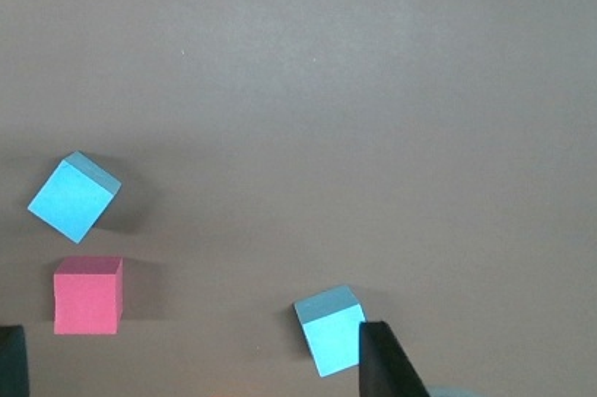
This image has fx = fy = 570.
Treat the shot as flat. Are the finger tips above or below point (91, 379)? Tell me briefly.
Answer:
In the shot, the finger tips are above point (91, 379).
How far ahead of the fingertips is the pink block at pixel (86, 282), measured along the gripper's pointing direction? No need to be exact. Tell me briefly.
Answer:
Roughly 0.37 meters.
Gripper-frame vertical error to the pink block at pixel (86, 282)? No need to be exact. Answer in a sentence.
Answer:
Shift 0.13 meters down.
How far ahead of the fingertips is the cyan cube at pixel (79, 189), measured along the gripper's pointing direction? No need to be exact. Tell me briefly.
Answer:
Looks like 0.37 meters.
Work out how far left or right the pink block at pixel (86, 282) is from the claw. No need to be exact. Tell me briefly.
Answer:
Approximately 0.12 meters left.
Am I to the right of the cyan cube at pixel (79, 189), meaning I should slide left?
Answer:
Yes.
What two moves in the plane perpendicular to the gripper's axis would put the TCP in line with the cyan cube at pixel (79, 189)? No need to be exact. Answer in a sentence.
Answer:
The gripper should go 0.13 meters left and 0.04 meters down.
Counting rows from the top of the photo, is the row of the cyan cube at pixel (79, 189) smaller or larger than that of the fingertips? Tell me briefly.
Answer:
The row number is smaller for the cyan cube at pixel (79, 189).
